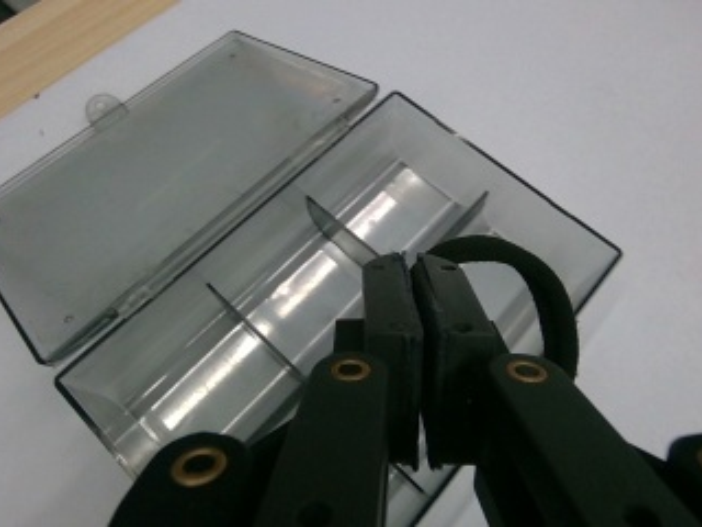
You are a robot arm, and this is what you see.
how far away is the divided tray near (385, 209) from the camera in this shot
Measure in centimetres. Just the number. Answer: 24.2
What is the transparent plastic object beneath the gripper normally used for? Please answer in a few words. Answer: Storing and organising small items
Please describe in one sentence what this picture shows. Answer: A black gripper, with a black curved band at its jaws, is positioned over an open, transparent grey plastic box with dividers on a white surface.
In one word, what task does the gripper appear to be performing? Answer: Placing
